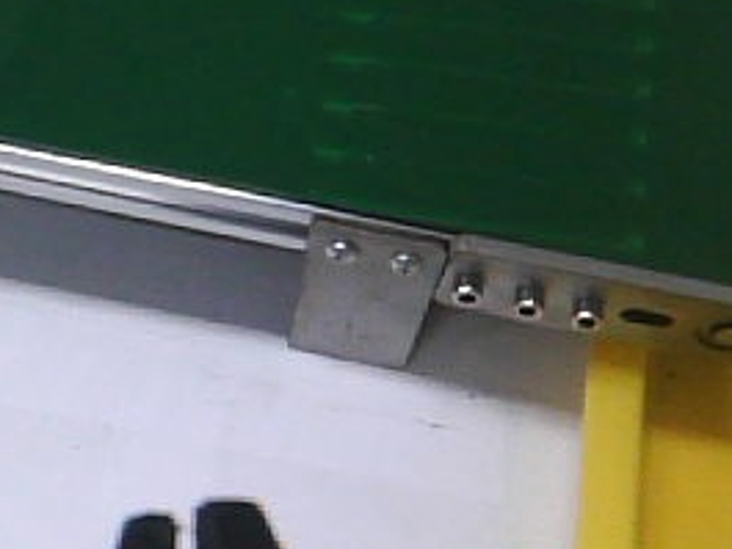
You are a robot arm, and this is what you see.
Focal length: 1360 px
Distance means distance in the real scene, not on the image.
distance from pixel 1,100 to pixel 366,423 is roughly 5.2 inches
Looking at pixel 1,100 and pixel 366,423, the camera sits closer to pixel 1,100.
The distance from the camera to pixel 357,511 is 14.3 inches.
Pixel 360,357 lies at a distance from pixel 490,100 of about 3.2 inches.
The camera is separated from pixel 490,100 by 13.7 inches.
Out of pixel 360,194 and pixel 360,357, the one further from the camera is pixel 360,357.
